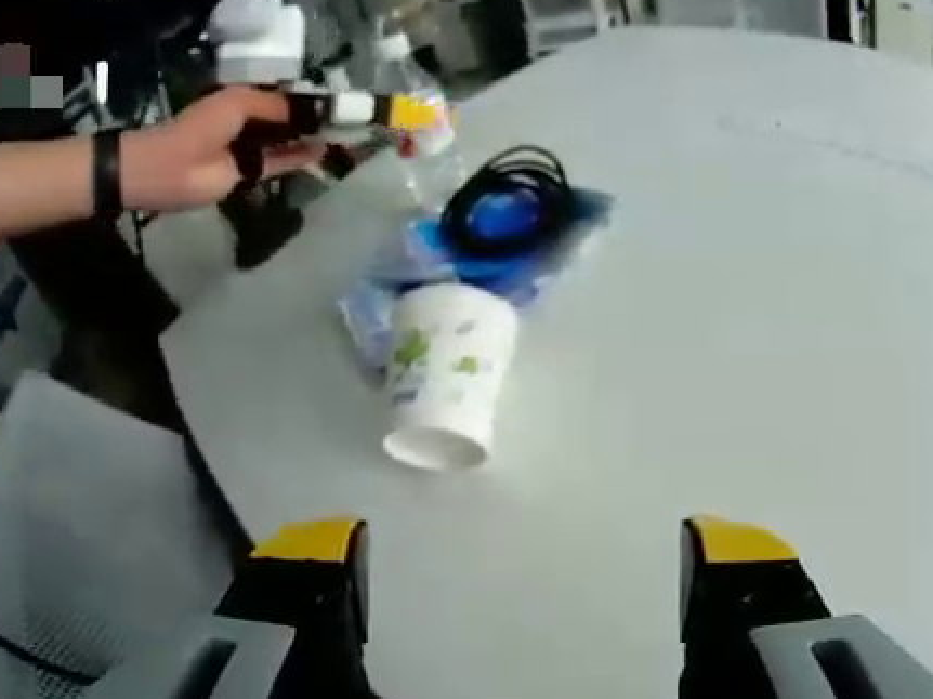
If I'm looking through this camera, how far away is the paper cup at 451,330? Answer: 22.8 centimeters
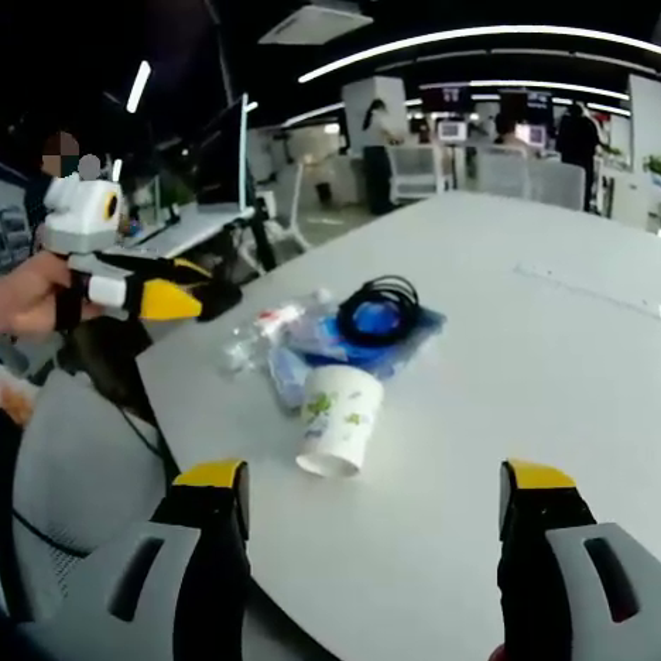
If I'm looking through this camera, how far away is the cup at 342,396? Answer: 24.1 centimeters
